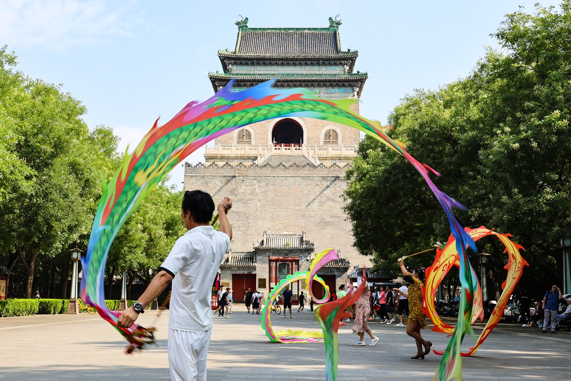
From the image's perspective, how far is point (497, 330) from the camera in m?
21.9

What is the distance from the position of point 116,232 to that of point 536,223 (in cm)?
1590

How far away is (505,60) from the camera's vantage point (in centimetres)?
2127

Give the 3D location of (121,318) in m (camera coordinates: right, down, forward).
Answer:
(-1.21, 0.94, 4.48)

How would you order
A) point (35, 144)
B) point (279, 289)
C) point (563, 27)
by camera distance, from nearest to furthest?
point (279, 289) < point (563, 27) < point (35, 144)

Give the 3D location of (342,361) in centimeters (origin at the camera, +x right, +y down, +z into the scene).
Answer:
(107, 322, 1145)

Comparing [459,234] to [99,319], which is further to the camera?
[99,319]

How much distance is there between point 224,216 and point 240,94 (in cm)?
127

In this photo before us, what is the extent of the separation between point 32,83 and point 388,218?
65.6ft

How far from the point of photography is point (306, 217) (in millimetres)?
58875

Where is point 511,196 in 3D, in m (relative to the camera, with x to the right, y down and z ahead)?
(7.35, 0.19, 19.72)

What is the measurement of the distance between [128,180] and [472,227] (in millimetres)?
20877

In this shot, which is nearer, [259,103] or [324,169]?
[259,103]

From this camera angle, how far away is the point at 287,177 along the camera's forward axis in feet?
196

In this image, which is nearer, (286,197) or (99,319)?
(99,319)

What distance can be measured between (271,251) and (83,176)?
81.7ft

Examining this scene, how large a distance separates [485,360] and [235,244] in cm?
4705

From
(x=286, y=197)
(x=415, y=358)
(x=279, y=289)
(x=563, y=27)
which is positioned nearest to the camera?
(x=415, y=358)

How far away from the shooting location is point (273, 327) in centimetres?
2219

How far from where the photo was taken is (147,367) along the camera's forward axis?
10078 millimetres

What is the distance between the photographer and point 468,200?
23.5 m

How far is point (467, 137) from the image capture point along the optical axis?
23469 millimetres

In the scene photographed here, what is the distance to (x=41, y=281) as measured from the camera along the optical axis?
50938 mm
